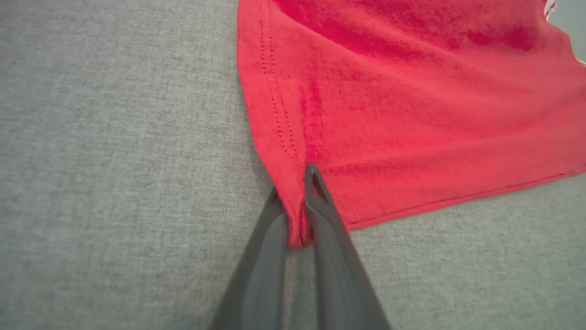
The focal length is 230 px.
From where the camera is, is the spot at pixel 282,29 the more distant one compared to the spot at pixel 476,35?
A. No
B. Yes
A
Depth estimate for the spot at pixel 208,148, please.
A. 0.092 m
B. 0.059 m
A
For this image, determine the depth of the spot at pixel 177,125.
A. 0.063 m
B. 0.094 m
B
i need the depth for the spot at pixel 387,244
A. 0.093 m
B. 0.292 m
C. 0.165 m
A
Does the camera see the spot at pixel 177,97 from a shorter distance than the spot at pixel 123,230?
A. No
B. Yes
A
Length of the straight line joining the spot at pixel 282,29 and the spot at pixel 208,148?
A. 0.049 m
B. 0.077 m
B
need distance the spot at pixel 476,35 to the spot at pixel 177,125
A. 0.106 m
B. 0.215 m
B
Report the point-to-point distance between the spot at pixel 177,97 and the spot at pixel 123,230.
A. 0.058 m
B. 0.085 m
A
